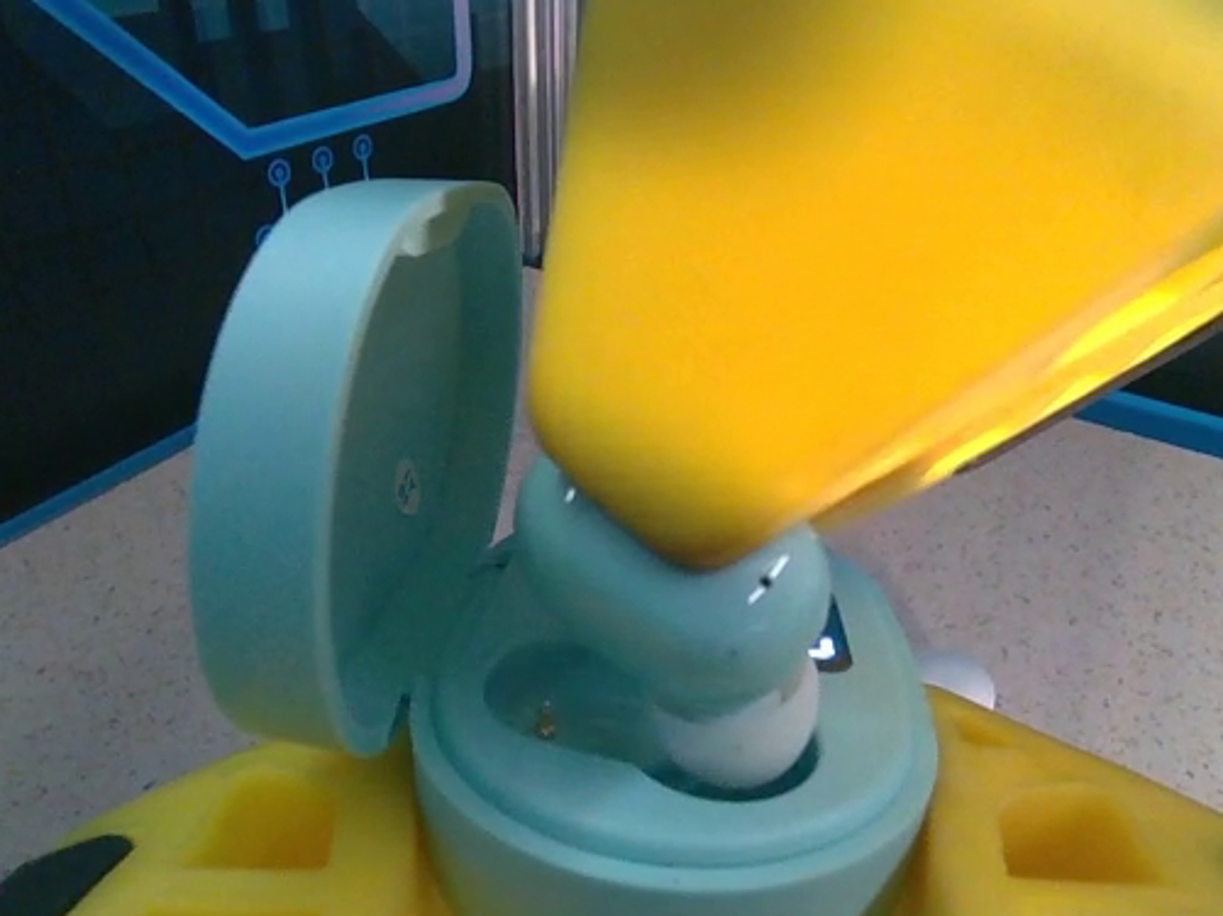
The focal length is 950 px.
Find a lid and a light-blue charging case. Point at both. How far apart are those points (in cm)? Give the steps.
Lid: pixel (328, 308), depth ≈ 5.3 cm
Light-blue charging case: pixel (364, 621), depth ≈ 7.0 cm
Difference across the image ≈ 2.2 cm
Depth difference = 7.0 - 5.3 = 1.7 cm
Total distance = sqrt(difference across the image^2 + depth difference^2) = sqrt(2.2^2 + 1.7^2) = 2.8 cm
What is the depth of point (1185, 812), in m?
0.063
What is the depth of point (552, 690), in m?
0.064
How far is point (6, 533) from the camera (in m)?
0.502
